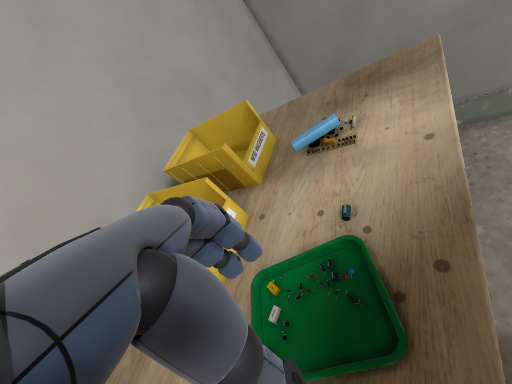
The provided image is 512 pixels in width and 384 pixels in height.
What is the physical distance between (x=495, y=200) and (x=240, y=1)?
4.664 feet

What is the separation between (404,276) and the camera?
0.851ft

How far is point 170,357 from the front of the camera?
0.213ft

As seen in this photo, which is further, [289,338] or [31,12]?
[31,12]

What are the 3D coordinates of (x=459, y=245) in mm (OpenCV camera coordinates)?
(208, 55, 246)

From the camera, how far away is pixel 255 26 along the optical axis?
1.176 m

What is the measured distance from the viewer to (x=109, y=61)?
63.9 centimetres

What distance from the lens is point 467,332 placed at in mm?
207

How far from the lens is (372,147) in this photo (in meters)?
0.393

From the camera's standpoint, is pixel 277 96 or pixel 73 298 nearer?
pixel 73 298

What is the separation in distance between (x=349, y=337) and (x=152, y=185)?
0.605 meters

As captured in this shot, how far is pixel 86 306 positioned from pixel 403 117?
461 millimetres

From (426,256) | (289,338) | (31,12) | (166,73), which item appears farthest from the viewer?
(166,73)

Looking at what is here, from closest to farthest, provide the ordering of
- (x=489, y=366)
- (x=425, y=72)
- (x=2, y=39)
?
(x=489, y=366), (x=425, y=72), (x=2, y=39)

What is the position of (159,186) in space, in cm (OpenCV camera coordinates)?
(-28.0, -1.6, 69.6)

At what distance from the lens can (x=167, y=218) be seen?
9.0 centimetres

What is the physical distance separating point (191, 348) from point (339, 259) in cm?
28.3

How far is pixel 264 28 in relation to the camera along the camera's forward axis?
1201 mm

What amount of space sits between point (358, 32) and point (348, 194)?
1.083 metres

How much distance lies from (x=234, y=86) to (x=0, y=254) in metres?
0.874

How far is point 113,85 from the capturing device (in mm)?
639

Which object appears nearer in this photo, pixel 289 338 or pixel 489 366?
pixel 489 366

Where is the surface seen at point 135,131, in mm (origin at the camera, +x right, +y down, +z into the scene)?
(-334, -168, 666)
